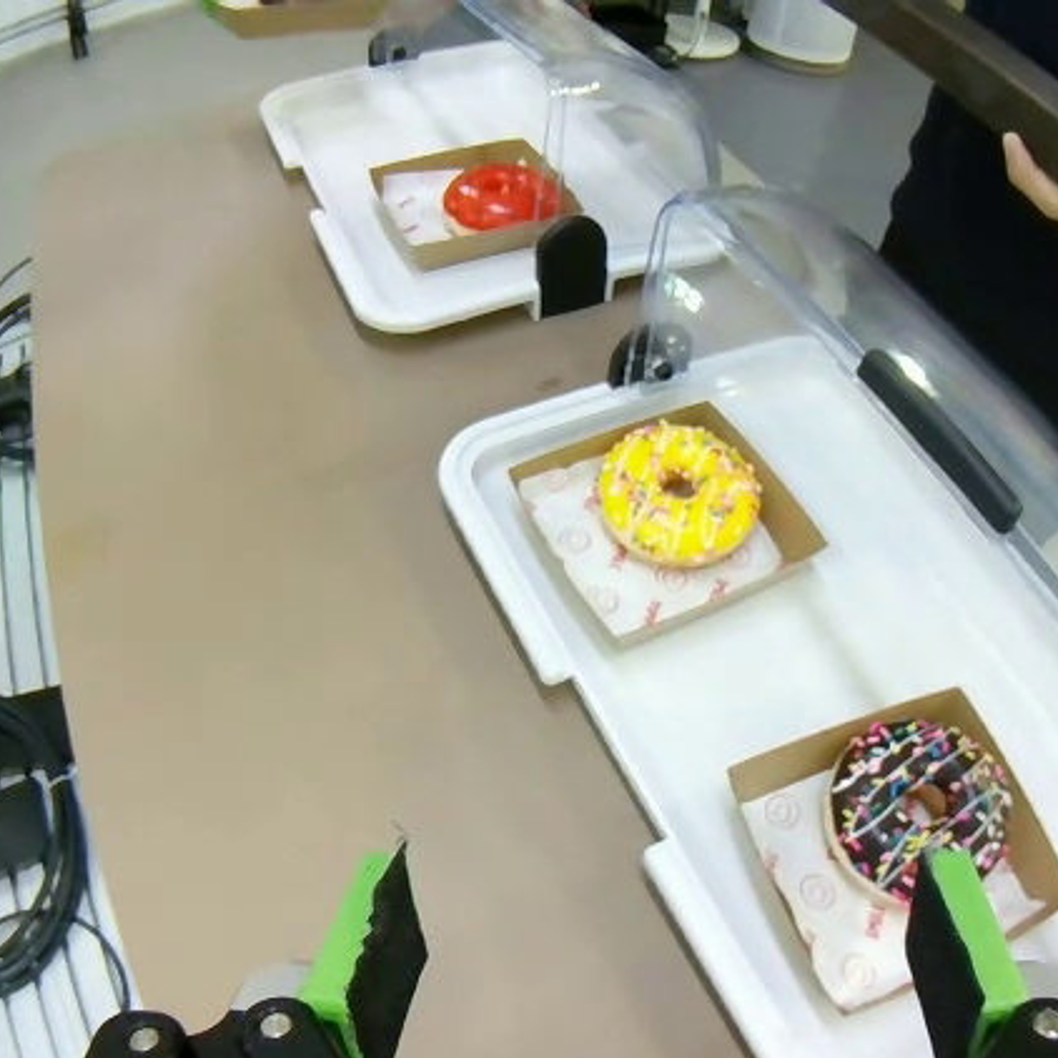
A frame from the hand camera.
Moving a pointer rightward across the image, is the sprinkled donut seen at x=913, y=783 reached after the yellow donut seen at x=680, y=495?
yes

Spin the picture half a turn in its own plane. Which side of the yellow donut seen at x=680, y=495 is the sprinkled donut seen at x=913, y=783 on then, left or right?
left

